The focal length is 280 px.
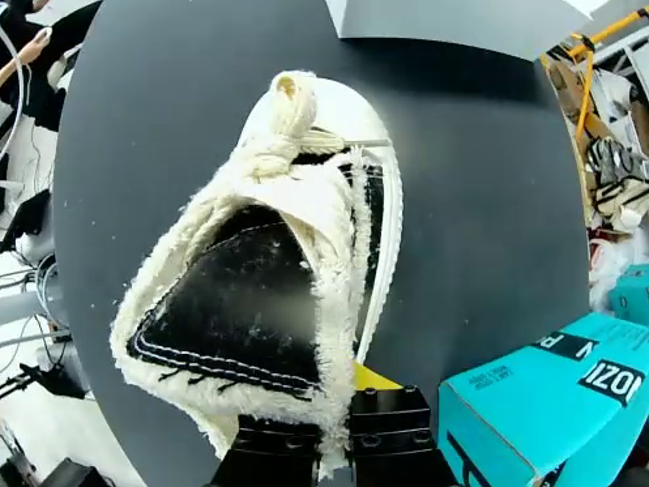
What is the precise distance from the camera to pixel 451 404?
0.692ft

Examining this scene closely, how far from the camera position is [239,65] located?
0.733ft

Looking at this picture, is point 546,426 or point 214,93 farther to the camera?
point 214,93

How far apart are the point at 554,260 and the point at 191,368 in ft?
1.176

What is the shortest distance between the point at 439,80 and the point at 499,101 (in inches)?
3.17

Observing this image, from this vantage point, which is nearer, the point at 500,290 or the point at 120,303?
the point at 120,303

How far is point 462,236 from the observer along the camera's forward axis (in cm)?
23.5

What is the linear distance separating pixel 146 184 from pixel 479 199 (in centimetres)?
31.9

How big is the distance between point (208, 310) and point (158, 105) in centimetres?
25.4

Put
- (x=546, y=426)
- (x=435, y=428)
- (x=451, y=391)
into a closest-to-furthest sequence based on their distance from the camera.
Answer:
(x=546, y=426)
(x=451, y=391)
(x=435, y=428)

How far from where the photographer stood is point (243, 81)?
0.224 m

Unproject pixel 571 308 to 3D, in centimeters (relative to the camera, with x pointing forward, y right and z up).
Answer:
(24.5, 32.4, -7.9)

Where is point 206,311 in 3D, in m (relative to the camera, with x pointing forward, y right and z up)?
(0.078, -0.036, -0.020)

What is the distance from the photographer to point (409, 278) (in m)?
0.232

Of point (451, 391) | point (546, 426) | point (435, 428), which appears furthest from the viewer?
point (435, 428)

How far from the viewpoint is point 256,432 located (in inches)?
2.79

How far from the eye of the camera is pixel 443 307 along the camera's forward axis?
23.4cm

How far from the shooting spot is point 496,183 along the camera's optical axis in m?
0.238

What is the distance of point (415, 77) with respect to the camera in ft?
0.767

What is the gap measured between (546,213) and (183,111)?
1.323 feet

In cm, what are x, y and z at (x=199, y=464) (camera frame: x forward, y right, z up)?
(21.7, -15.1, -25.0)

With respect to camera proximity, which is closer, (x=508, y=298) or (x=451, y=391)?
(x=451, y=391)

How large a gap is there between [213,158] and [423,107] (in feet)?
0.661
